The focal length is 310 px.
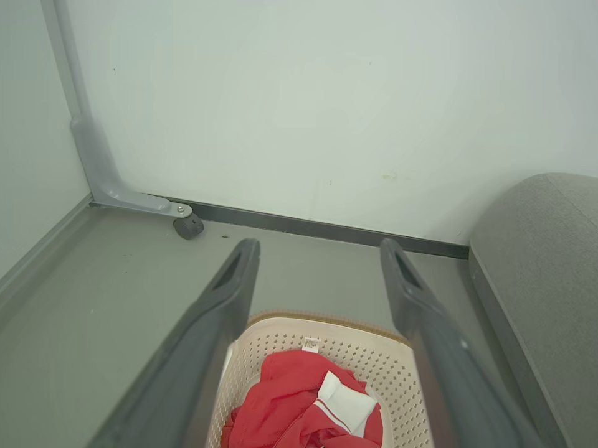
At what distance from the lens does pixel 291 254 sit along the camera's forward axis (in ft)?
2.290

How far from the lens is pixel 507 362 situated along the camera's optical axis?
55.8 cm

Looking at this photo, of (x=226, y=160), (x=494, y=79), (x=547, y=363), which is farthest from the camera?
(x=226, y=160)

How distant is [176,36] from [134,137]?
0.217 meters

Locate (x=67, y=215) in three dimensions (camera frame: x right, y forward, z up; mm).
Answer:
(-434, 577, 16)

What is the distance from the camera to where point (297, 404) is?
0.395 meters

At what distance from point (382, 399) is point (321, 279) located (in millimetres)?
268

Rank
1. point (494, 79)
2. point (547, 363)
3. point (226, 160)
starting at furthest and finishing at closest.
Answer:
point (226, 160) > point (494, 79) > point (547, 363)

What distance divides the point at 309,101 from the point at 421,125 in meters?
0.218

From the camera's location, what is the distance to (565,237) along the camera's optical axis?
443 millimetres

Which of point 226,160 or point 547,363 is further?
point 226,160

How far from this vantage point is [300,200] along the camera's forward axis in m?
0.692

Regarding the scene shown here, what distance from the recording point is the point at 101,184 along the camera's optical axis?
0.619 m

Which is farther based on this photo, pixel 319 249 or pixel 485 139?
pixel 319 249

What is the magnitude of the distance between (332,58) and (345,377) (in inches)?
20.61

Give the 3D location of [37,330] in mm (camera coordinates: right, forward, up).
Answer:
(-417, 476, -170)

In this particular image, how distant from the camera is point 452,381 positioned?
58mm

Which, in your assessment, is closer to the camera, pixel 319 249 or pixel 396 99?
pixel 396 99

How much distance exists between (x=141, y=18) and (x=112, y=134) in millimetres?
226

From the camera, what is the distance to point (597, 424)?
32.8 cm

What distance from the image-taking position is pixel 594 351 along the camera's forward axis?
1.169ft

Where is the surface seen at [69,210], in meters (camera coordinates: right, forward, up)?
(-0.431, 0.578, 0.026)

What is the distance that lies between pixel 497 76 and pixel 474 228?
0.322 meters
